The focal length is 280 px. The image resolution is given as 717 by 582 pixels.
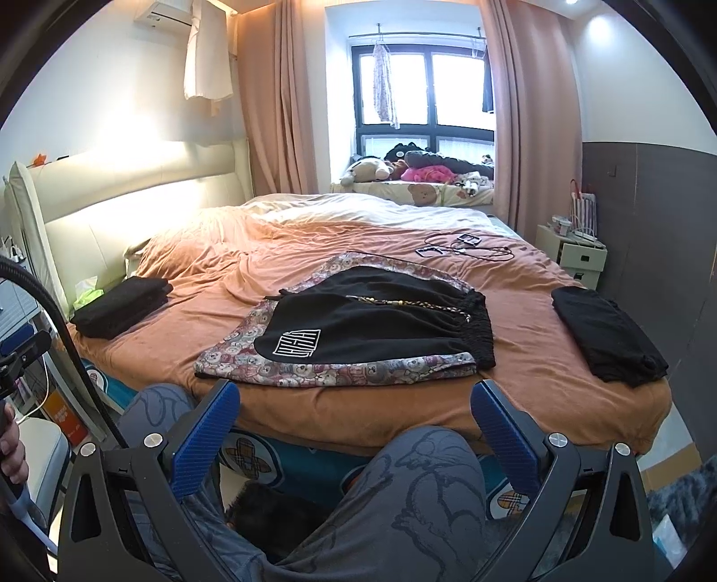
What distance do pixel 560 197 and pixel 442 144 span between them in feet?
4.385

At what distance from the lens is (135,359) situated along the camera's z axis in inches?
17.30

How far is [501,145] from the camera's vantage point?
151.8 centimetres

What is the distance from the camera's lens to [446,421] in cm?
34.4

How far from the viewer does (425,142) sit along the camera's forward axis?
2.391 m

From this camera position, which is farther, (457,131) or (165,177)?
(457,131)

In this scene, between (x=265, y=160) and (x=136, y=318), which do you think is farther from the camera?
(x=265, y=160)

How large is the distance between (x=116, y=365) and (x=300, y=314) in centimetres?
44.1

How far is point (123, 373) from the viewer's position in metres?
0.441

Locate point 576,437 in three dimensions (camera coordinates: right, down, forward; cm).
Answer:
(34.4, 20.5, 29.9)

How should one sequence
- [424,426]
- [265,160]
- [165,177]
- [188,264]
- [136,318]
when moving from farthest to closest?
[265,160], [165,177], [188,264], [136,318], [424,426]

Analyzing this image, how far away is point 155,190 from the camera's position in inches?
44.34

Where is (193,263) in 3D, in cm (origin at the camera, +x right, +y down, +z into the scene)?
(-52.9, -13.9, 81.8)

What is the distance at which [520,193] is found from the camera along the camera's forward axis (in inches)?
62.96

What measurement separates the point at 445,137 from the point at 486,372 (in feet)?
8.855

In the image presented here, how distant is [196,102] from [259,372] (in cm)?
189.6

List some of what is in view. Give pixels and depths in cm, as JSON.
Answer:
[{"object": "bedside cabinet", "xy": [576, 255], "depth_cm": 133.5}, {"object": "bear-print cloth", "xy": [331, 372], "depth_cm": 39.1}]

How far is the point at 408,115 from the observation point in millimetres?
2332
